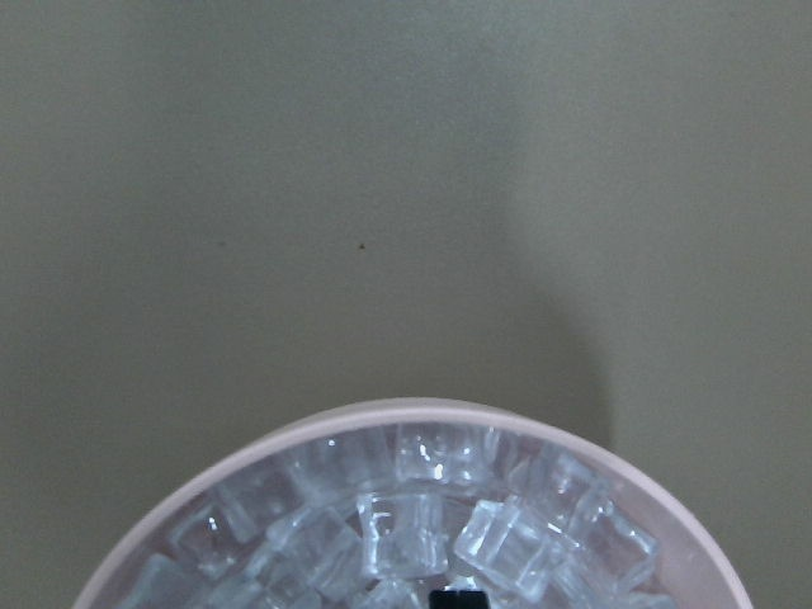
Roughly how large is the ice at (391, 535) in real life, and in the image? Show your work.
Real span ~ 2.4 cm
Opposite edges: (363, 538), (442, 531)
Span in pixels = sqrt((442 - 363)**2 + (538 - 531)**2) = 79 px
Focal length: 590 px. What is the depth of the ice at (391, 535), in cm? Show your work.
Distance = focal length * real span / span in pixels = 590 * 2.4 / 79 = 17.9 cm
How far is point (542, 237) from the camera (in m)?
0.246
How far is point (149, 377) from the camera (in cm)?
24.3
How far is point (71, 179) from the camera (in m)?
0.232
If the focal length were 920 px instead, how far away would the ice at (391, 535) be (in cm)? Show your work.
Distance = focal length * real span / span in pixels = 920 * 2.4 / 79 = 27.9 cm
